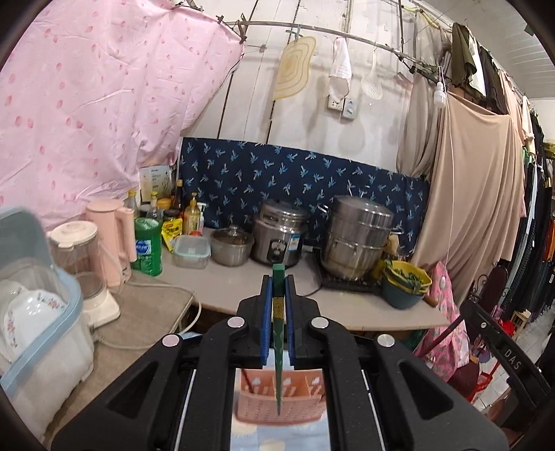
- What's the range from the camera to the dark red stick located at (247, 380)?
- 30.4 cm
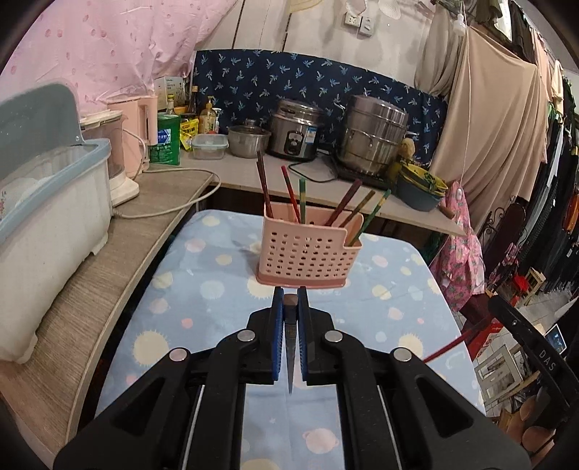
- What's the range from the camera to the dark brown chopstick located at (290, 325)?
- 11.2 cm
